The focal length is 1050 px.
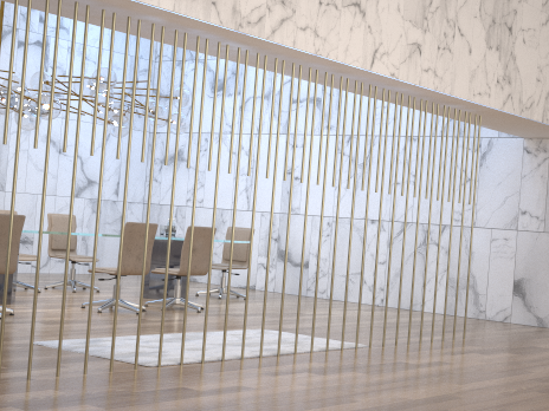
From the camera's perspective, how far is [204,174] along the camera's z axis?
17547 mm

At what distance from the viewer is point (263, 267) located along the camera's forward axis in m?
16.7

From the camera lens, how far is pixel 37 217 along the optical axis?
1649 centimetres

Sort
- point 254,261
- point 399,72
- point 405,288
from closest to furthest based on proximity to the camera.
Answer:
point 399,72, point 405,288, point 254,261

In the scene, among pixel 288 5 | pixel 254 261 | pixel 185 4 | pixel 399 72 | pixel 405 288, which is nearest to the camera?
pixel 185 4

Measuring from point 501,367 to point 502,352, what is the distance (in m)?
1.27

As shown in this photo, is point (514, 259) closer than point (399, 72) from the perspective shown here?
No

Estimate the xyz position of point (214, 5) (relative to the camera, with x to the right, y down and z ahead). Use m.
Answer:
(-0.43, -1.43, 7.49)

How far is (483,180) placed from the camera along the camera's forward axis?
14447mm

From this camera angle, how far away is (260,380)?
24.2 feet

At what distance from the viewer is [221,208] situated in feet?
56.6

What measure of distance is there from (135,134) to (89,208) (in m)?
1.63

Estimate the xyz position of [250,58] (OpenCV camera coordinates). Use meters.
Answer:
(-0.21, -1.26, 8.98)

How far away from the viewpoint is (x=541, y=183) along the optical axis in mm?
13930

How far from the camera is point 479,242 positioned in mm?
14421

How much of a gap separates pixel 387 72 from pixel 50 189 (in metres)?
8.66

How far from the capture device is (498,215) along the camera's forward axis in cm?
1428

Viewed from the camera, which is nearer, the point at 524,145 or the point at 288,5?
the point at 288,5

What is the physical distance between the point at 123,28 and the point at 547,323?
8.01 m

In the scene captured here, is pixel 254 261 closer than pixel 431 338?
No

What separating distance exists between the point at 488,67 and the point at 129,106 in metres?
4.15

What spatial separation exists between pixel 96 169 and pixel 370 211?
484 centimetres

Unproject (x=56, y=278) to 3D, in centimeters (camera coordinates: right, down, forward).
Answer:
(-331, 110, 1589)
